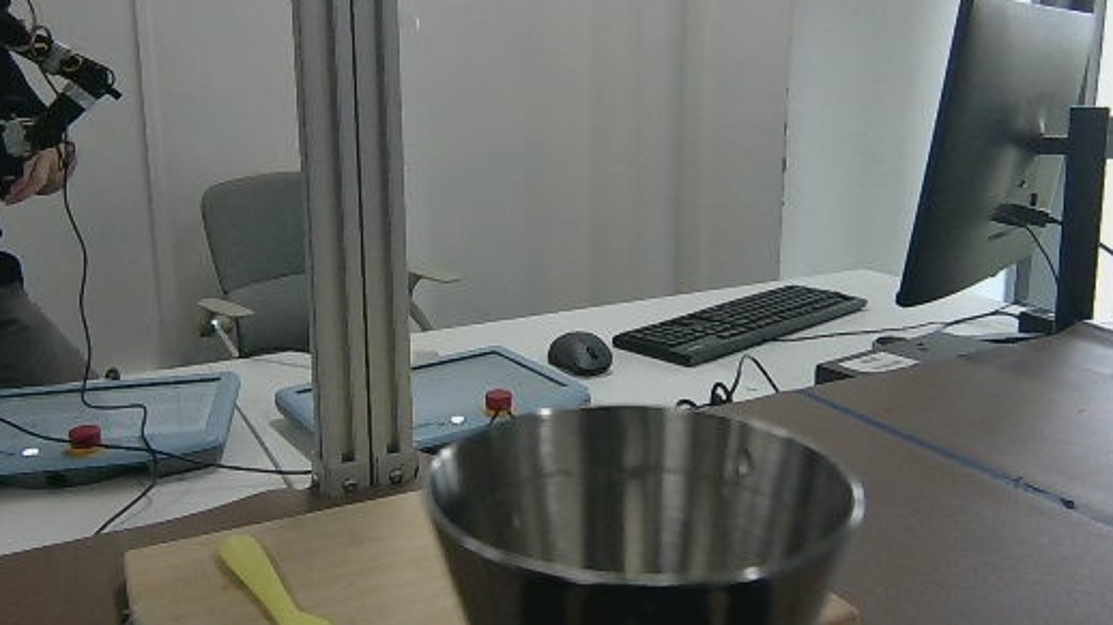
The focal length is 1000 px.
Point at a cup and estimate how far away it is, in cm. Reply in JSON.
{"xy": [639, 555], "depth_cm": 16.9}
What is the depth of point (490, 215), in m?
2.888
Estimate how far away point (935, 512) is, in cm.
65.1
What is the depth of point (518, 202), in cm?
292.4
